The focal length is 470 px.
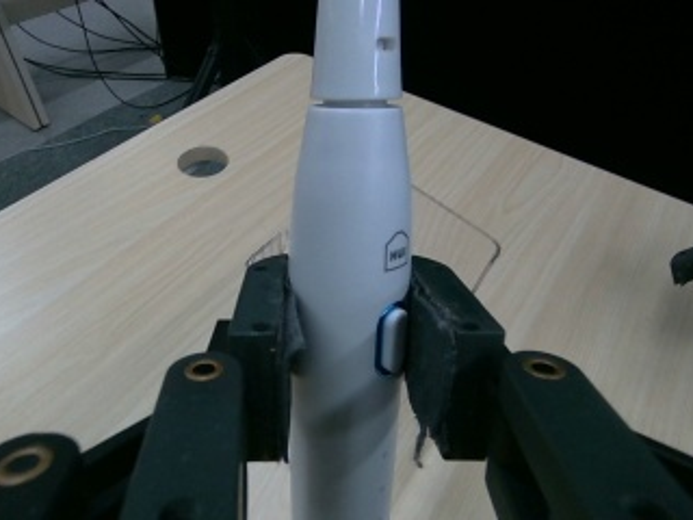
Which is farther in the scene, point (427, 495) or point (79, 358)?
point (79, 358)

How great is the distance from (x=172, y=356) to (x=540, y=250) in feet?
1.034

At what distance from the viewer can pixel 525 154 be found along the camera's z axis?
518mm

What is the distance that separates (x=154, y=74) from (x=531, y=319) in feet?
6.163

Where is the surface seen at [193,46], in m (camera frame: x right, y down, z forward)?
(-0.538, -0.751, 1.610)

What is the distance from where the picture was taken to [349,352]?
0.083m

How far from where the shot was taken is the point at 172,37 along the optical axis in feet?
5.229

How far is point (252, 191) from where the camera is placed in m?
0.432

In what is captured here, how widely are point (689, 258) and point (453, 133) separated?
0.266m

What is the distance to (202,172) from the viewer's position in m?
0.471

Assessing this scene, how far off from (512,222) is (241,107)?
31.7cm

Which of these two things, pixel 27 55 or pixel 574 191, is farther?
pixel 27 55

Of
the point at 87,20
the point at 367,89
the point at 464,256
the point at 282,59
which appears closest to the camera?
the point at 367,89

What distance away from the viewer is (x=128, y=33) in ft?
6.485

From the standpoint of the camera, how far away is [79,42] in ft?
6.233

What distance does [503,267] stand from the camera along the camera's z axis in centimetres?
40.2

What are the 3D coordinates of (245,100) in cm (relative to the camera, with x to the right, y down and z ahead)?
(-11.7, -18.5, 53.7)

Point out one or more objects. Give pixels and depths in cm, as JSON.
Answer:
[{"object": "handle", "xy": [347, 269], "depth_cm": 7.8}]
